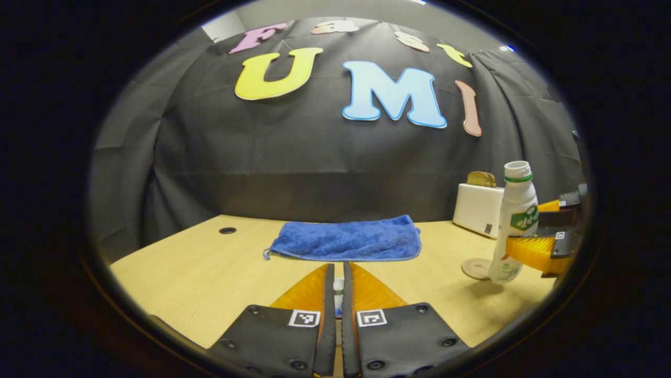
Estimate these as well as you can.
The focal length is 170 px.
The wooden table at (210, 273) is how far from the spot at (300, 146)?
[1] 107.6 cm
[2] 236.3 cm
[3] 49.0 cm
[4] 519.1 cm
3

Work out how far the spot at (383, 177) is from the spot at (262, 172).
[1] 27.0 cm
[2] 17.3 cm
[3] 42.1 cm
[4] 65.8 cm
3

Can you estimate how far the spot at (380, 279) is from the spot at (446, 159)?
[1] 54.6 cm
[2] 194.0 cm
[3] 365.7 cm
[4] 102.9 cm
1

Need depth of the wooden table at (210, 273) from the camera.
[1] 14.7 cm
[2] 22.0 cm
2

What's the depth of the spot at (300, 146) in this frame?
[1] 13.8 cm
[2] 34.1 cm
[3] 53.6 cm
[4] 21.7 cm
3

Can you measure the spot at (243, 229) to the spot at (409, 235)?
[1] 15.0 cm
[2] 22.5 cm
[3] 33.7 cm
[4] 50.5 cm
4

